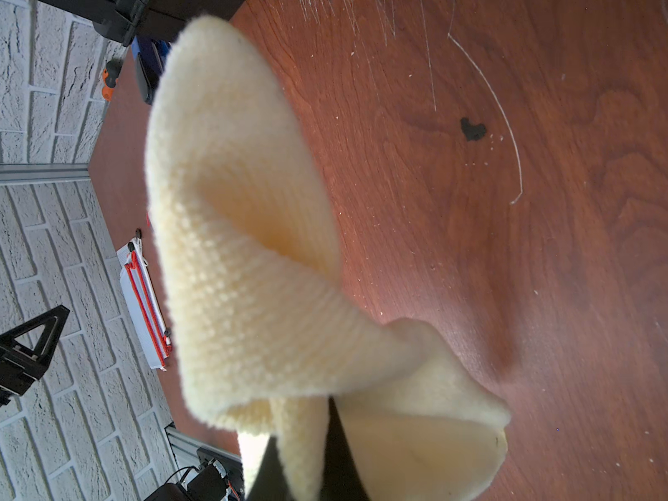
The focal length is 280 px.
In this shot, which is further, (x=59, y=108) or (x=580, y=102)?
(x=59, y=108)

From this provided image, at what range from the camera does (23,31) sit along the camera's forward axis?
0.41 m

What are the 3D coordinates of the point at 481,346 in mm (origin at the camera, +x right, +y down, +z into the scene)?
(112, 68, 224)

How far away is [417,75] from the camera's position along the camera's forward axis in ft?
0.68

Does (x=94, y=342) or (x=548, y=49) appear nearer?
(x=548, y=49)

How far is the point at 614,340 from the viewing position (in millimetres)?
180

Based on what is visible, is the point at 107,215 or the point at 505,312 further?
the point at 107,215

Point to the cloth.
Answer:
[236, 261]

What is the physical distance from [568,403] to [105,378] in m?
0.94

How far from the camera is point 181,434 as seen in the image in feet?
2.28

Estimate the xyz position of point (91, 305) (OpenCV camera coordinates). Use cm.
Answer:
(-66.5, 14.1, 72.3)

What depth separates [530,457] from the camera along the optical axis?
223 mm

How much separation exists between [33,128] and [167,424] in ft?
2.54

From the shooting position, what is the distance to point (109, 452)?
669mm

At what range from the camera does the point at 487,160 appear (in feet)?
0.64

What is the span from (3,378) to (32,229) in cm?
56.7

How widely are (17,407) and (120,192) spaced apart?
50.1 centimetres

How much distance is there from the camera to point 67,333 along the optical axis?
67.2 cm
